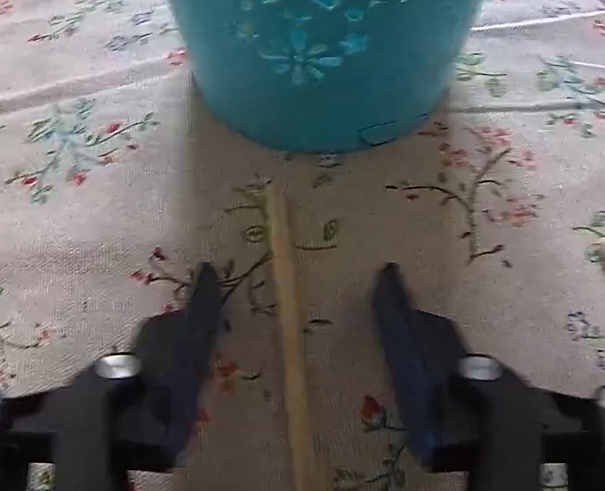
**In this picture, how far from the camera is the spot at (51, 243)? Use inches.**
The spot at (51, 243) sits 5.4 inches from the camera.

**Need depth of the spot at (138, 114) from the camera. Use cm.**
The estimated depth of the spot at (138, 114) from the camera is 16.0 centimetres.

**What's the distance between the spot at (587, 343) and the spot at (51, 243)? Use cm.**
The segment joining the spot at (587, 343) and the spot at (51, 243) has a length of 16.9 centimetres.

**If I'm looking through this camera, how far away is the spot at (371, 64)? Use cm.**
The camera is separated from the spot at (371, 64) by 11.5 centimetres.

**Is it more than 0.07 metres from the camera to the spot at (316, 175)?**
yes

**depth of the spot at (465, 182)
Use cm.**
Along the camera's viewing axis, the spot at (465, 182) is 15.0 centimetres out.

